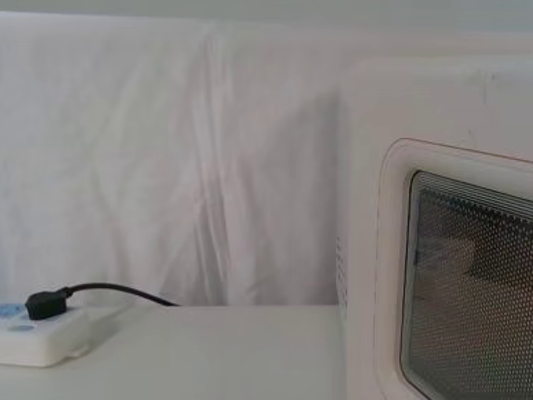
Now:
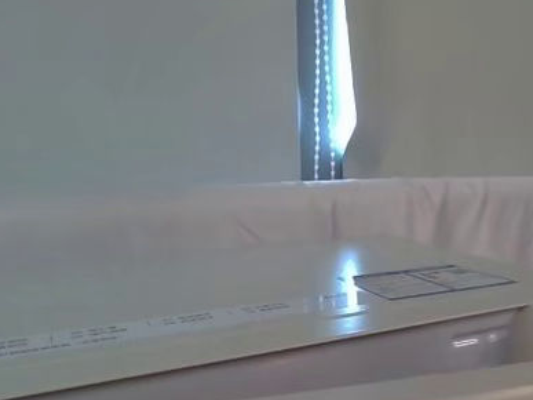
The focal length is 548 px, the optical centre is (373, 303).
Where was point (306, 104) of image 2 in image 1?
out of view
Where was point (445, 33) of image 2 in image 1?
out of view
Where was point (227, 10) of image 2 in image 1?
out of view
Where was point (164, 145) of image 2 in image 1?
[508, 14]
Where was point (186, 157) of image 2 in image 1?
[523, 26]
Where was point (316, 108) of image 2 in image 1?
out of view
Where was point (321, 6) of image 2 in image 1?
out of view
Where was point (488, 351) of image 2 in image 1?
out of view
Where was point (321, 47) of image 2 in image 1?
out of view
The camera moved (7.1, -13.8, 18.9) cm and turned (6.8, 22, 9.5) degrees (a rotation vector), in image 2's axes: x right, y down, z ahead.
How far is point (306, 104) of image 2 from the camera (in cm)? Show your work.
In image 1: out of view, so can't triangulate
Estimated depth ≈ 75.6 cm
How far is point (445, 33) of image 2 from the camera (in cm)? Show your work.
In image 1: out of view, so can't triangulate
Estimated depth ≈ 84.5 cm
